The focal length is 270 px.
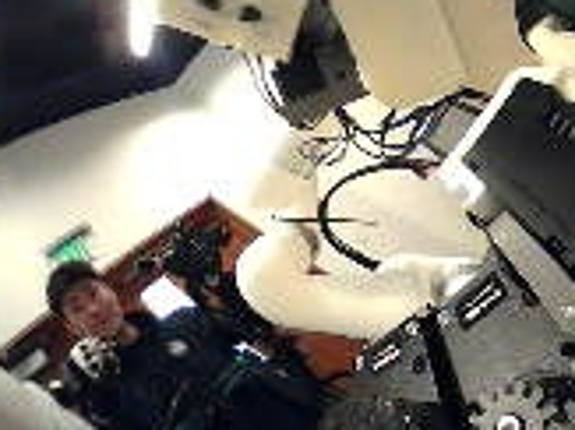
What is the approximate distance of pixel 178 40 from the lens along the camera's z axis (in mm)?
2471

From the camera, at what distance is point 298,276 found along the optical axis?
1.363 feet

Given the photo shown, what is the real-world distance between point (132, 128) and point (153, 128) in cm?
19.2

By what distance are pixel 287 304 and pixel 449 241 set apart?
1.958 m

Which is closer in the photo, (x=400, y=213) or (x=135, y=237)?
(x=135, y=237)

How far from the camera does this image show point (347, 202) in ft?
6.581

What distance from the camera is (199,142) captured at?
2.062 m

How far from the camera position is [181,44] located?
8.329ft

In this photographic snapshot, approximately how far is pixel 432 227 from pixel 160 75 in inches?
123.37

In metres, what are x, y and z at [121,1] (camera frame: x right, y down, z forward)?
(-1.630, -1.763, 1.738)

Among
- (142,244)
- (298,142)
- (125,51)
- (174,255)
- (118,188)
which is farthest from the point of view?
(125,51)

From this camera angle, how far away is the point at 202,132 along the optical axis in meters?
2.138

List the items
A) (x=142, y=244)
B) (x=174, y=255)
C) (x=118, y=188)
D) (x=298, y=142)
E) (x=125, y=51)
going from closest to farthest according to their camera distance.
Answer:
(x=298, y=142), (x=174, y=255), (x=142, y=244), (x=118, y=188), (x=125, y=51)

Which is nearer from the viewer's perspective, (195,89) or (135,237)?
(135,237)

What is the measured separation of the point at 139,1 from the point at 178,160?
4.507ft

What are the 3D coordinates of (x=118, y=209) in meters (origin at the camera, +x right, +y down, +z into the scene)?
(-1.055, 0.016, 1.573)

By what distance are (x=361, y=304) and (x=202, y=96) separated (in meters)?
2.497

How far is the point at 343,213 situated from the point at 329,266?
0.446 metres

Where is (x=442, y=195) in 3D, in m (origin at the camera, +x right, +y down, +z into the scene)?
(1.262, -0.111, 1.970)

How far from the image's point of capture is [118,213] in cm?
155.7

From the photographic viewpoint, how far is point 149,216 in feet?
5.223

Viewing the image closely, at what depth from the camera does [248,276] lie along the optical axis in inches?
16.33

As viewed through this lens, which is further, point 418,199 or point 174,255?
point 418,199
